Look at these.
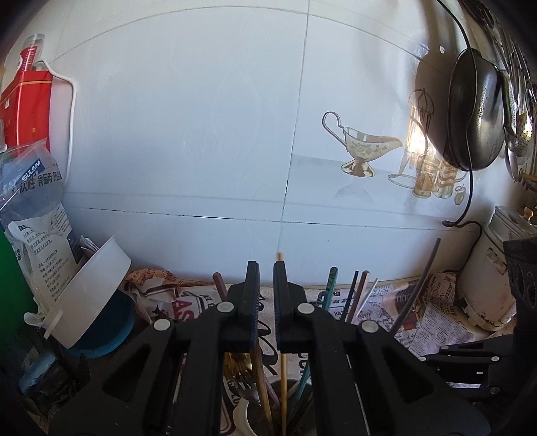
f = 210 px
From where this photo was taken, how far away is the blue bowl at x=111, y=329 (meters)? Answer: 0.19
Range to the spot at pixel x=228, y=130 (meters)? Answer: 0.23
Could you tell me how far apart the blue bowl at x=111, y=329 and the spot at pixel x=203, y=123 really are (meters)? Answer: 0.31
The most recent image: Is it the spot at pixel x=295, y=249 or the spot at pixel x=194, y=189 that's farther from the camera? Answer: spot at pixel x=295, y=249
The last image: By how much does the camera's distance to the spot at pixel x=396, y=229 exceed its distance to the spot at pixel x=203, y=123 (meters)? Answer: 0.09
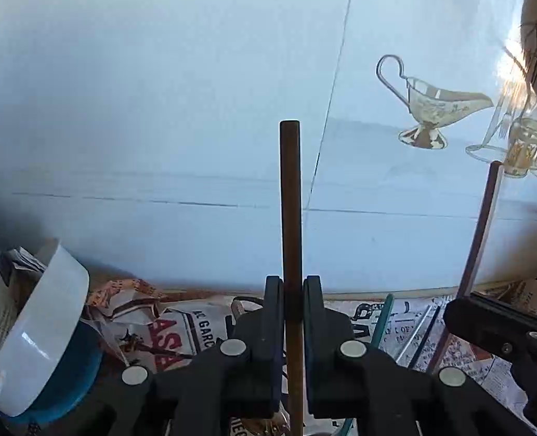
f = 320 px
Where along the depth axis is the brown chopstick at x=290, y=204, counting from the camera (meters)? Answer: 0.11
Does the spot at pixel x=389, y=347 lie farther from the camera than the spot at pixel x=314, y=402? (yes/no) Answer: Yes.
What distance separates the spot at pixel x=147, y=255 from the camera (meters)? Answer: 0.34
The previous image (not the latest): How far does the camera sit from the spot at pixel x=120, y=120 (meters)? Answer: 0.20
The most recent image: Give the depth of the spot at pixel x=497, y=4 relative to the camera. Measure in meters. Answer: 0.18
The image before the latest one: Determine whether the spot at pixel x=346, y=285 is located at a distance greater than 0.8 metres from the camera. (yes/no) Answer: No.
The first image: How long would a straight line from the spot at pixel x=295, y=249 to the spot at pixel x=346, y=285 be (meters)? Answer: 0.13
